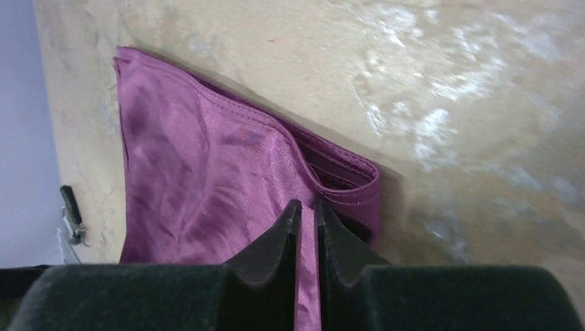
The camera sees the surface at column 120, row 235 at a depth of 15.5 inches.
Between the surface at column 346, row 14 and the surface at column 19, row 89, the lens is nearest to the surface at column 346, row 14.
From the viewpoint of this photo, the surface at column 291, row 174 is 6.2 inches away.
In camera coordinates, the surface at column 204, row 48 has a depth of 7.6 inches.
